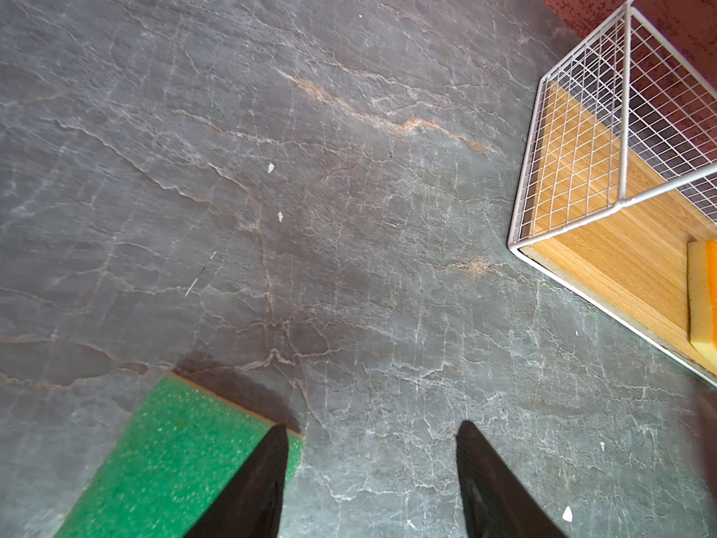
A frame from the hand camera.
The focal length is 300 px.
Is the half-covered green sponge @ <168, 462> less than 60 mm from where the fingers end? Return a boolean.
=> False
